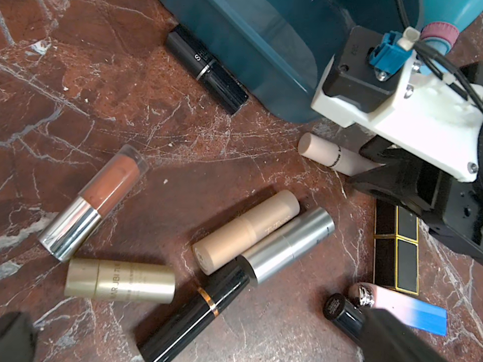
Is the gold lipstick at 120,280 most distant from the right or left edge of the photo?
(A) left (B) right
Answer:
B
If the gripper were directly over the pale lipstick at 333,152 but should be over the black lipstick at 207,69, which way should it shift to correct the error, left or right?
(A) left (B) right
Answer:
A
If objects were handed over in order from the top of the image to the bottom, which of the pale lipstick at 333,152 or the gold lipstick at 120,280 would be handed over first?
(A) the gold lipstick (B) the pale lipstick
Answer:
B
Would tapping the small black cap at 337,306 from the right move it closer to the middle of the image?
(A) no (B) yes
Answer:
B
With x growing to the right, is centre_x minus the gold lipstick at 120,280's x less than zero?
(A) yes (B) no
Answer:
B
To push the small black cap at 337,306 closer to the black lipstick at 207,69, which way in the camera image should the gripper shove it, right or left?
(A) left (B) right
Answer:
A
